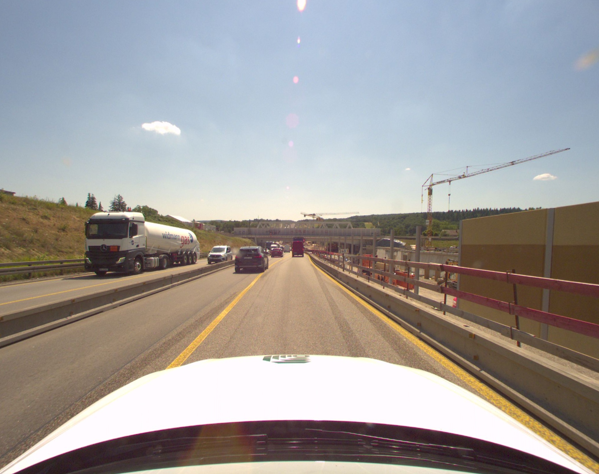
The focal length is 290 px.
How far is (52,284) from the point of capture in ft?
39.0

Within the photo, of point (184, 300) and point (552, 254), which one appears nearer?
point (184, 300)

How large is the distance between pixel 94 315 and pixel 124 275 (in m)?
11.2

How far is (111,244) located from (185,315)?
12.3m

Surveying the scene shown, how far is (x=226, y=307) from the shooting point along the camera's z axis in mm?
7040

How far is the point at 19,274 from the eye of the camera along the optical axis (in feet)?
41.0

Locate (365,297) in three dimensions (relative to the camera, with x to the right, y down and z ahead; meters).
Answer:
(1.86, 1.74, 8.38)

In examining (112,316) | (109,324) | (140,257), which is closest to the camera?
(109,324)

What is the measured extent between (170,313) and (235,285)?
195 inches

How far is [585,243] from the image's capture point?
30.1ft

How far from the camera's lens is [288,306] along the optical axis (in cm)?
736

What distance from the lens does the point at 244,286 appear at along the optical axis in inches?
436

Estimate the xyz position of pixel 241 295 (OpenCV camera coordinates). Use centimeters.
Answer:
(-189, 185, 898)

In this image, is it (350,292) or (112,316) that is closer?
(112,316)

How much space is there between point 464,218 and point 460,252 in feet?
5.63

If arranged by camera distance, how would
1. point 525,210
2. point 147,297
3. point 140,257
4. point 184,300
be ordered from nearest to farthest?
point 184,300
point 147,297
point 525,210
point 140,257

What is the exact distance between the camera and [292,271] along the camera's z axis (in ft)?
59.2

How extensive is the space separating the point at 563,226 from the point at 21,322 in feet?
47.2

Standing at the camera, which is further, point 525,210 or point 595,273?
point 525,210

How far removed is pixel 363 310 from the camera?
6.92m

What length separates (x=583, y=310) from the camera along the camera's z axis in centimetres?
909

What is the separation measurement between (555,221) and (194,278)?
1425cm

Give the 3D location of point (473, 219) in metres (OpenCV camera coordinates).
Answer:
(8.30, -0.82, 14.39)
